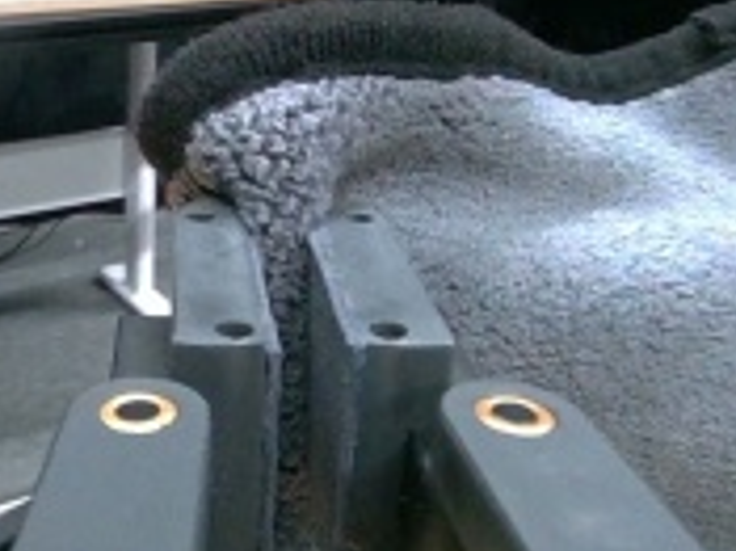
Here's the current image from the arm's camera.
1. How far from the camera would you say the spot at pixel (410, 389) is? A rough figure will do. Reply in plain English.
The depth of the spot at pixel (410, 389) is 8cm.
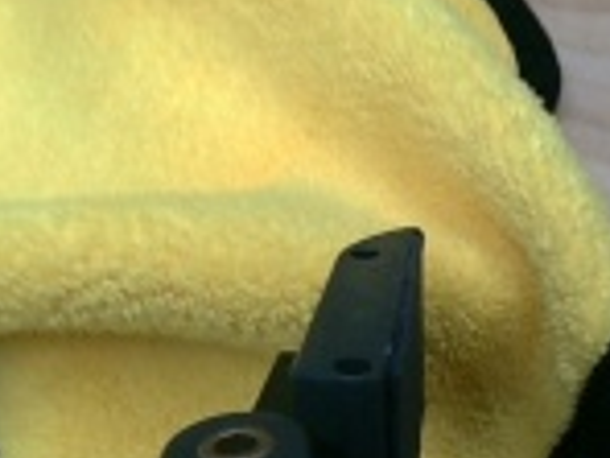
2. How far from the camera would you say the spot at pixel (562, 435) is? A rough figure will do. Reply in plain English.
The depth of the spot at pixel (562, 435) is 10cm.
